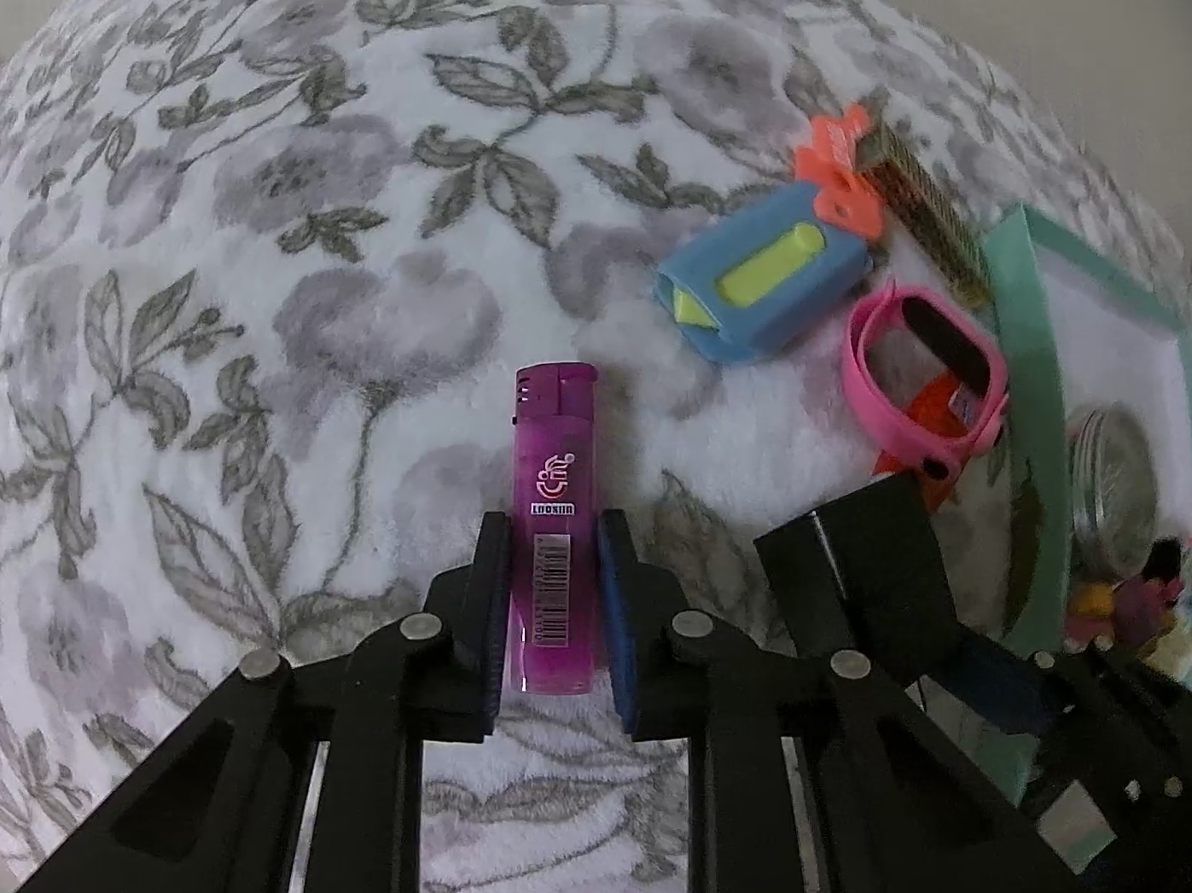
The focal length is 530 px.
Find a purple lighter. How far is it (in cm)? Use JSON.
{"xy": [554, 502], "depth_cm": 11.8}
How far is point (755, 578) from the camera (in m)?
0.127
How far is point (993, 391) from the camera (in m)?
0.106
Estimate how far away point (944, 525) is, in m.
0.131
